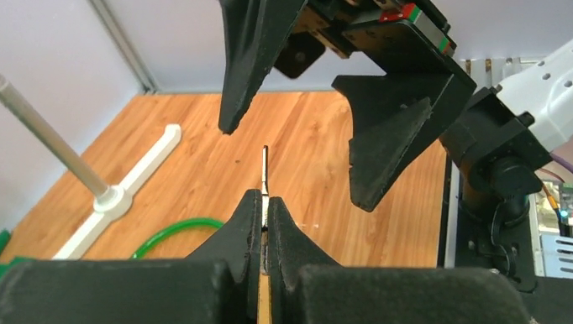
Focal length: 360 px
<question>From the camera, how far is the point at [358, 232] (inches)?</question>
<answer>Somewhere near 18.0 inches.</answer>
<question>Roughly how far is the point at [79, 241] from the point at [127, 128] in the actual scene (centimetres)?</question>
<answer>Somewhere around 31.2 centimetres.</answer>
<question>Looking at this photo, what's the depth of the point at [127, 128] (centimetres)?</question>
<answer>It's 78.5 centimetres away.</answer>
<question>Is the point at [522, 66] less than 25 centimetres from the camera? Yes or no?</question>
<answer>No</answer>
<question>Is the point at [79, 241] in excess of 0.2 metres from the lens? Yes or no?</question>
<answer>Yes</answer>
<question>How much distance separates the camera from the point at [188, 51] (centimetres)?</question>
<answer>Close to 82.4 centimetres.</answer>
